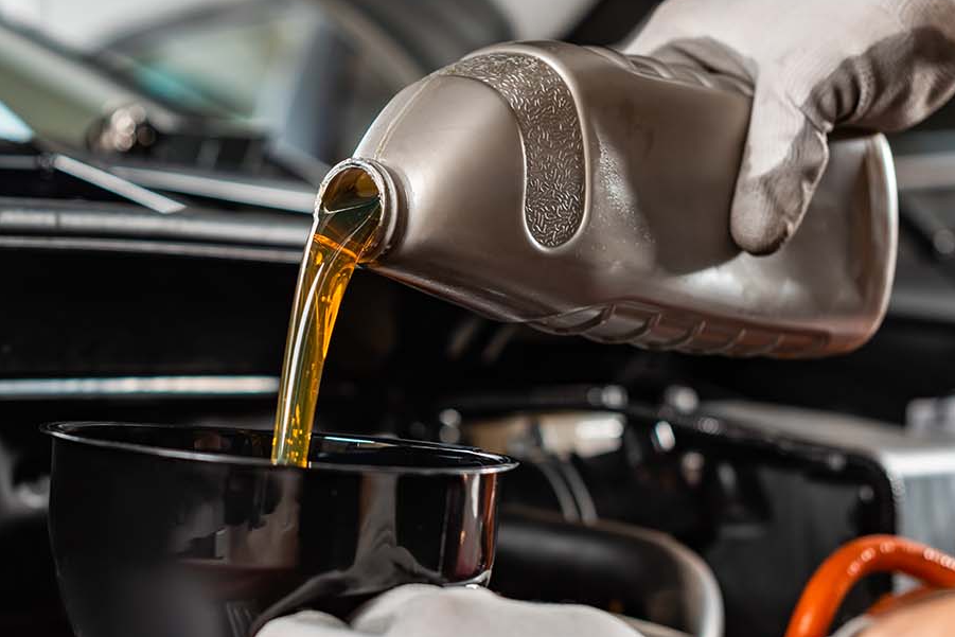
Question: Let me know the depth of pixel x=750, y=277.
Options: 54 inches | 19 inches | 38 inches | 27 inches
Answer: 38 inches

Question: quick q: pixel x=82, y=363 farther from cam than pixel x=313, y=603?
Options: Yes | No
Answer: Yes

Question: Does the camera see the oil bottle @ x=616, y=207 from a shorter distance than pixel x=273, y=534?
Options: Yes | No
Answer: No

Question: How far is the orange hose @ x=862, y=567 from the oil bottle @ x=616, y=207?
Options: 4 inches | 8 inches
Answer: 8 inches

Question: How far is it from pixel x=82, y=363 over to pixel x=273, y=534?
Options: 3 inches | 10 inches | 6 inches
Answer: 10 inches

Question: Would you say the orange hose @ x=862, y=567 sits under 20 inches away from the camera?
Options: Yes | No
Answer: No

